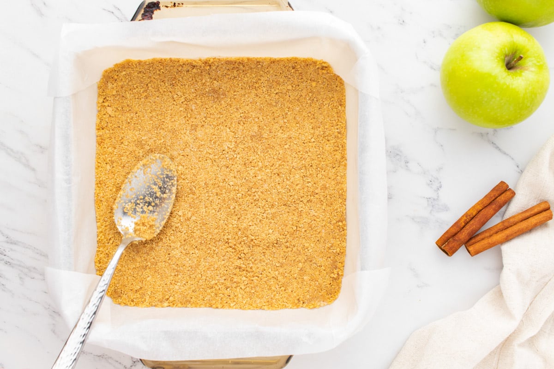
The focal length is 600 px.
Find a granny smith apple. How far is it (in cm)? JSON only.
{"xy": [495, 74], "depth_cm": 44.3}
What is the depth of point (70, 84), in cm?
45.7
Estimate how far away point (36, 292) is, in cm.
50.3
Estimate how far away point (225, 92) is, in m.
0.483
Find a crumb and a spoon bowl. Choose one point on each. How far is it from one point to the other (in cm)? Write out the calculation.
Crumb: at (227, 181), depth ≈ 48.1 cm
Spoon bowl: at (146, 198), depth ≈ 47.0 cm
Offset in the image plane ≈ 6.4 cm
Depth offset = 48.1 - 47.0 = 1.1 cm
Distance = √(offset in the image plane² + depth offset²) = √(6.4² + 1.1²) = 6.5 cm
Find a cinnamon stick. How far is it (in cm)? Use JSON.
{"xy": [477, 222], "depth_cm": 49.3}
